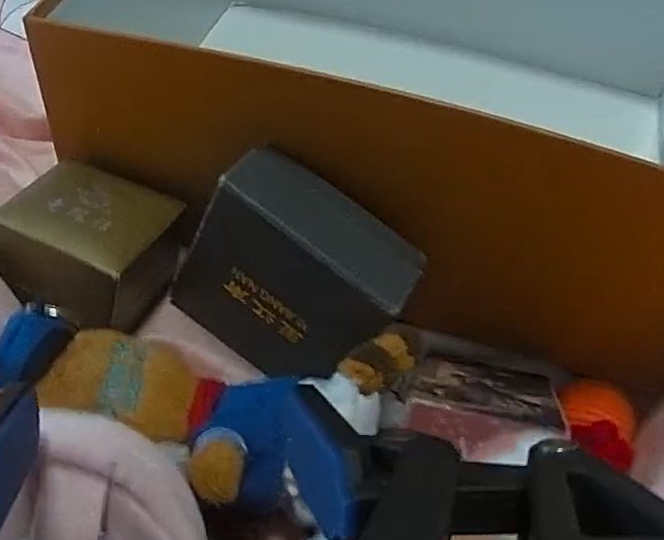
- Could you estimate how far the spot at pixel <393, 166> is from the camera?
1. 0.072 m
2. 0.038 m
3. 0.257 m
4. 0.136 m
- 3
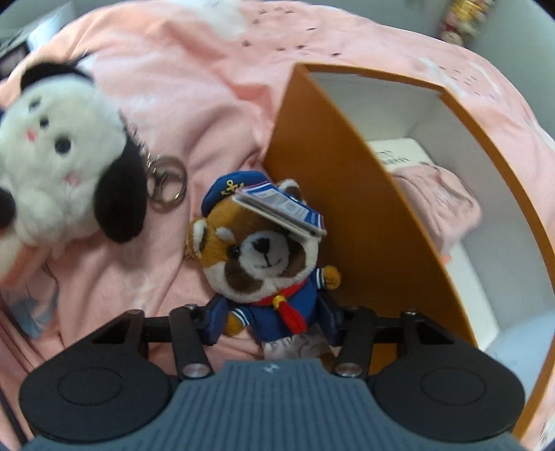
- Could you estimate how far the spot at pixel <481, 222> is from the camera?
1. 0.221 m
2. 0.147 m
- 1
